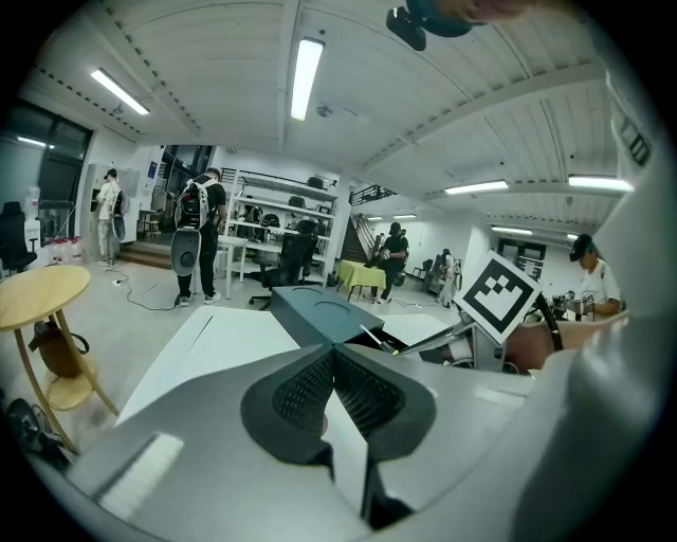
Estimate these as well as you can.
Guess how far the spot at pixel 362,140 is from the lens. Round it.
Roughly 246 centimetres.
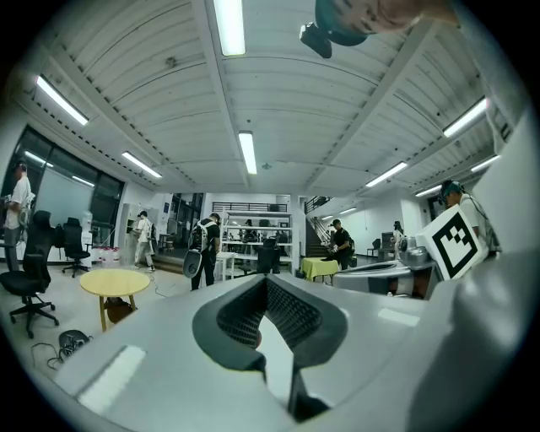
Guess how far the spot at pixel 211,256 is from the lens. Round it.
Roughly 202 centimetres.
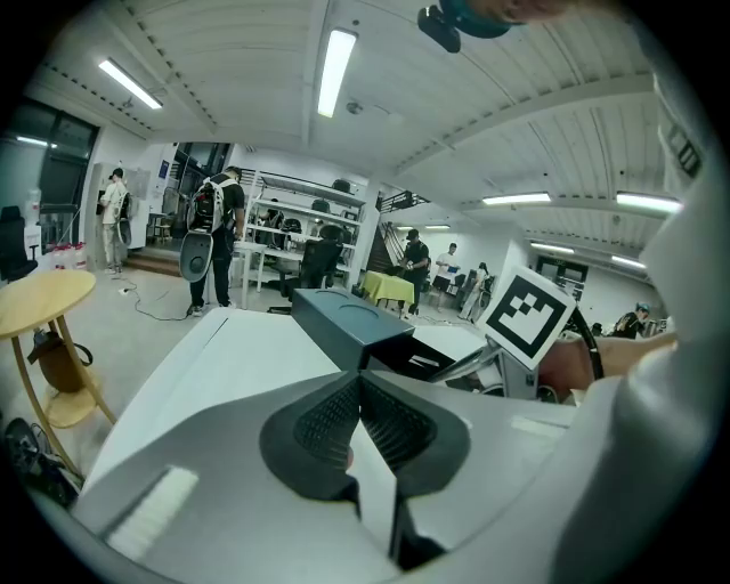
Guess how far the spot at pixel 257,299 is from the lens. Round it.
Roughly 227 centimetres.
